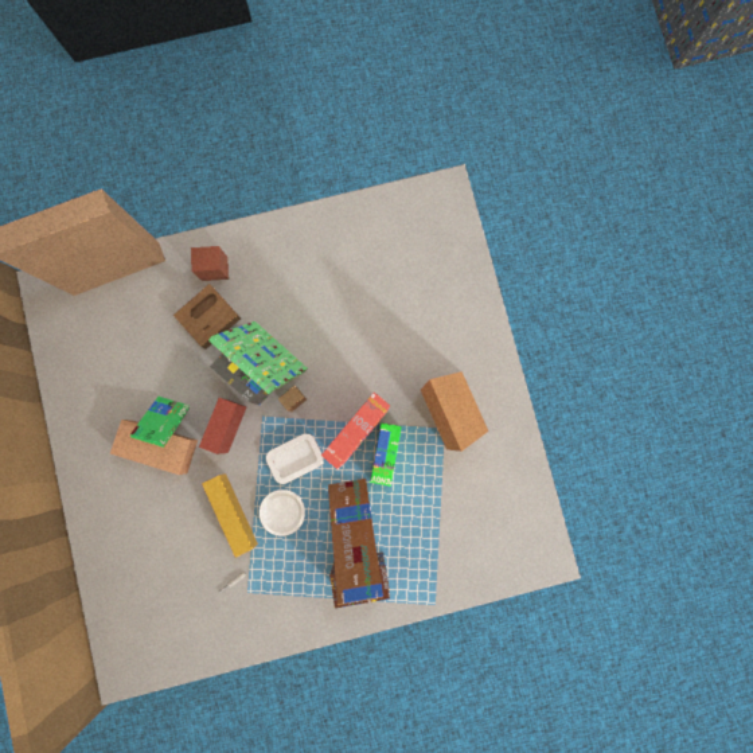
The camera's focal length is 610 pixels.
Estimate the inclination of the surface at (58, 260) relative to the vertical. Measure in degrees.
0
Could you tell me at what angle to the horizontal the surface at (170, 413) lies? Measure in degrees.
43
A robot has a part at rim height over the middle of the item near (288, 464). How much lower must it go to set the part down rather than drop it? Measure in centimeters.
1.1
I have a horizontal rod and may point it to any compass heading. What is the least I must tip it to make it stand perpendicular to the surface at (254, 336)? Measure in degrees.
28
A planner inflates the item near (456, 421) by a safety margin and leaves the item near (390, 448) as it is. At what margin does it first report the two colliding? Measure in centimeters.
5.2
